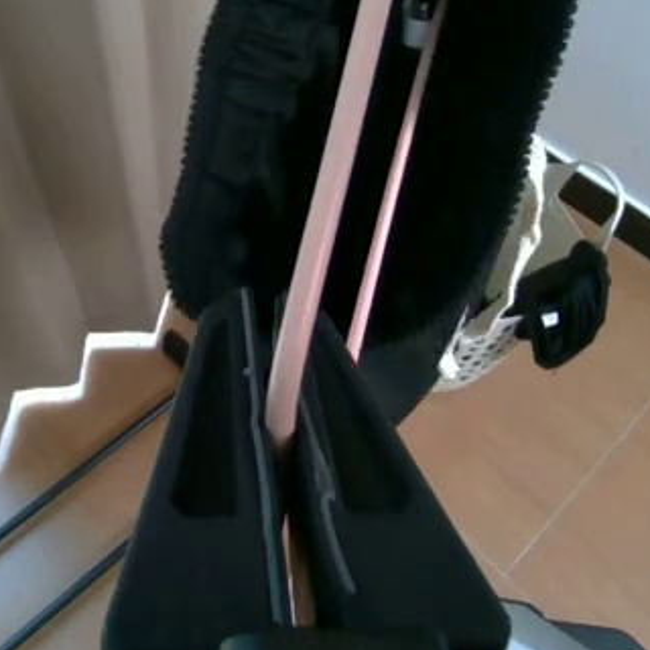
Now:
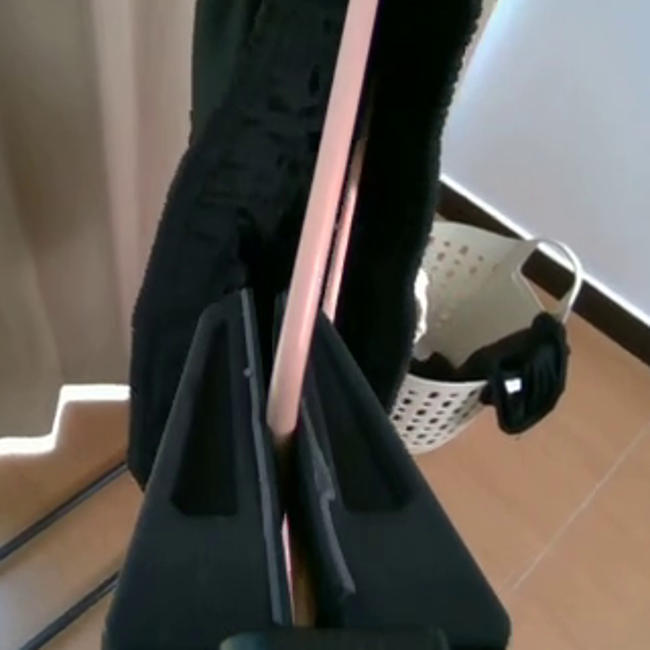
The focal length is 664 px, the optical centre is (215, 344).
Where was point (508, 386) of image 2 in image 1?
[545, 321]
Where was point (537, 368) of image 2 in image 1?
[575, 301]
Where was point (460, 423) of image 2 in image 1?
[494, 359]
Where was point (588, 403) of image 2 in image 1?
[629, 331]
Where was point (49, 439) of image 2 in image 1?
[78, 387]
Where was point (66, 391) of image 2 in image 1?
[91, 339]
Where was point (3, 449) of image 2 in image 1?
[32, 399]
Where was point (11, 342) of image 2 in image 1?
[32, 297]
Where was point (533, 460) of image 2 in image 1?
[570, 393]
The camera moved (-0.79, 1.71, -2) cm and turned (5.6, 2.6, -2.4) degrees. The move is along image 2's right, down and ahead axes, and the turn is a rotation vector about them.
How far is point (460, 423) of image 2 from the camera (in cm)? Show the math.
In image 1: (494, 359)
Lens distortion: small
Without the rotation = (494, 359) rotated by (-5.6, -2.6, 2.4) degrees = (459, 434)
Shift in y = 434 − 423 = 11 px
Pixels from centre = 434 − 344 = 90 px
Depth = (focal length × move down − pixels from centre × move ahead) ÷ shift = (664 × 1.71 − 90 × (-2)) ÷ 11 = (1135.44 − (-180)) ÷ 11 = 1315.44 ÷ 11 = 119.6 cm
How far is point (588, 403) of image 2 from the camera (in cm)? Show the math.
In image 1: (629, 331)
Lens distortion: small
Without the rotation = (629, 331) rotated by (-5.6, -2.6, 2.4) degrees = (589, 412)
Shift in y = 412 − 403 = 9 px, too small to triangulate
Estimated depth ≈ 142.1 cm
